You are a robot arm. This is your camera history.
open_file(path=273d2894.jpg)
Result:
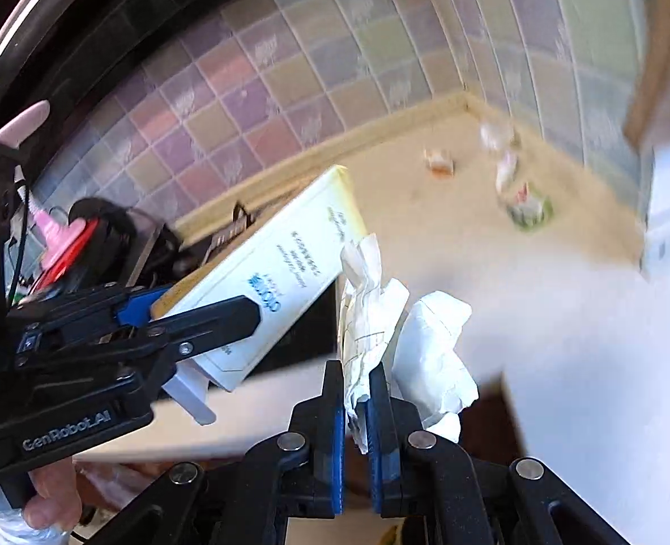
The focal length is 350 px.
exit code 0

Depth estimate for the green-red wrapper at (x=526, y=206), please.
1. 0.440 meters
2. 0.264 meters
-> 1
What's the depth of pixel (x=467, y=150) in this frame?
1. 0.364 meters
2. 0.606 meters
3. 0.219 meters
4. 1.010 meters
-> 2
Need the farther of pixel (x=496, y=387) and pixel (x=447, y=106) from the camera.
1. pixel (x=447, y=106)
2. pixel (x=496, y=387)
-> 1
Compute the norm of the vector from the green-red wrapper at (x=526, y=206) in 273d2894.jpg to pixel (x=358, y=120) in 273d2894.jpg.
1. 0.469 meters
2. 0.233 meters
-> 1
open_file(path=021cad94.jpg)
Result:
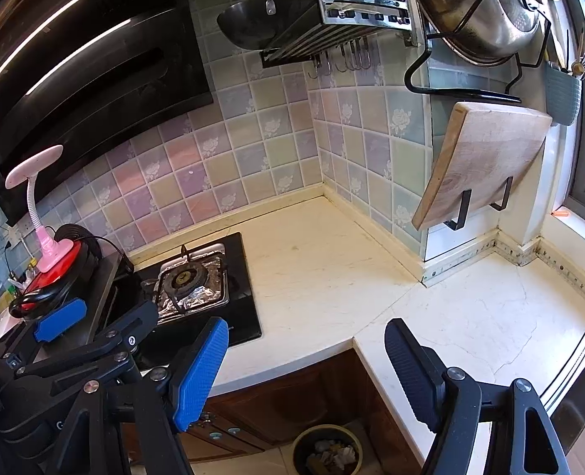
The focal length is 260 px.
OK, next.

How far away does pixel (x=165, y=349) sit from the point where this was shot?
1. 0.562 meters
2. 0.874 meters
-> 1
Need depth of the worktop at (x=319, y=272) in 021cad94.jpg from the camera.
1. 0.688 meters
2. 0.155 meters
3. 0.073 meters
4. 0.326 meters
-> 1
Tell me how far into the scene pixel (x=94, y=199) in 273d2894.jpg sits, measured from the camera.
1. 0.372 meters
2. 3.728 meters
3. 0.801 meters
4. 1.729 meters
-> 3
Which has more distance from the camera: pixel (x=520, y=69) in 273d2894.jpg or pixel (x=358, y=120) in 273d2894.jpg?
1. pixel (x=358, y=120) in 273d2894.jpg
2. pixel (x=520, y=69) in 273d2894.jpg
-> 1
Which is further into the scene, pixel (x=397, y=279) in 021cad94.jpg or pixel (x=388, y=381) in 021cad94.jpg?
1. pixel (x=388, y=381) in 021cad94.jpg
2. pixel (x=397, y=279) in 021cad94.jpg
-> 2
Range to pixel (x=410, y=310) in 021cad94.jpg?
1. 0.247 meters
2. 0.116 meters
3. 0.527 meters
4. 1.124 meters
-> 3
